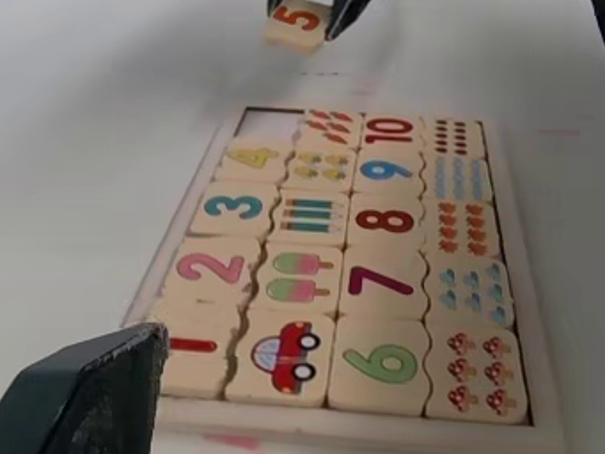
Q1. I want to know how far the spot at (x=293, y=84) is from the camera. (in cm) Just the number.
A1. 37.6

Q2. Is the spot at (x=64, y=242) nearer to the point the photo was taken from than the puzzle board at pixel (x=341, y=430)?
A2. nope

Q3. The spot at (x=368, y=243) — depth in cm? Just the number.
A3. 25.2

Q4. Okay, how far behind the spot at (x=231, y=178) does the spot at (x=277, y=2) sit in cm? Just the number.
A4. 5.8

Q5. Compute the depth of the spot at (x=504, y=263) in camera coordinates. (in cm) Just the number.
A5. 24.8

